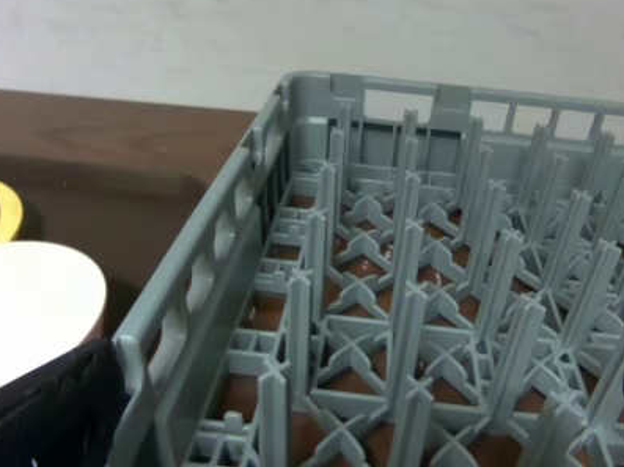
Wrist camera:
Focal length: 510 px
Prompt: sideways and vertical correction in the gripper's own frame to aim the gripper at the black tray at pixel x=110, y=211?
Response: 0.209 m left, 0.115 m down

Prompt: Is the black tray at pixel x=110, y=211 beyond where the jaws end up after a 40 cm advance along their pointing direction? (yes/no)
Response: no

